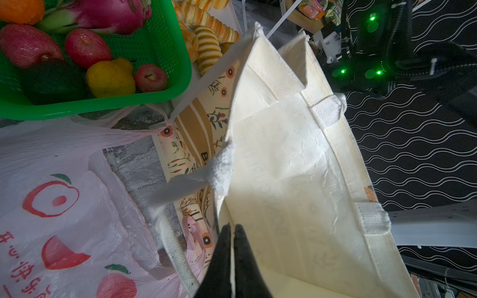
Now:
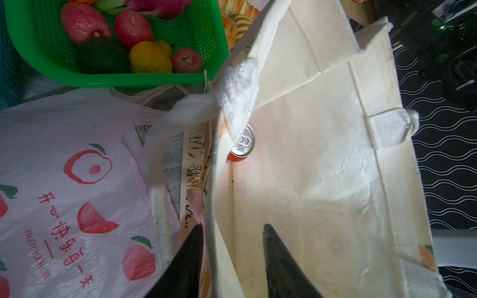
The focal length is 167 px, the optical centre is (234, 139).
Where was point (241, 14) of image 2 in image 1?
[203, 25]
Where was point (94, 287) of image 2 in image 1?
out of view
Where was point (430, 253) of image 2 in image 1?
moved
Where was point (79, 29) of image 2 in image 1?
[24, 54]
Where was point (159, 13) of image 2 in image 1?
[115, 30]
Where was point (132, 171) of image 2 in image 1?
[101, 197]
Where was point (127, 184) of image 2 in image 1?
[96, 210]
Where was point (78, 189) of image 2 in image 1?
[40, 225]
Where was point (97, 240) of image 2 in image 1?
[67, 274]
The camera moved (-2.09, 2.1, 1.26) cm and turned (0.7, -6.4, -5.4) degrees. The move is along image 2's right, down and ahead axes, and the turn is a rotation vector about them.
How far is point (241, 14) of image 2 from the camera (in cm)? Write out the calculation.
Match in image 1: (203, 25)
Lens distortion: small, but non-square pixels can throw off triangulation
Estimated depth ≈ 40.9 cm
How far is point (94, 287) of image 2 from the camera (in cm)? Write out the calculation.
Match in image 1: out of view, so can't triangulate
Estimated depth ≈ 24.4 cm
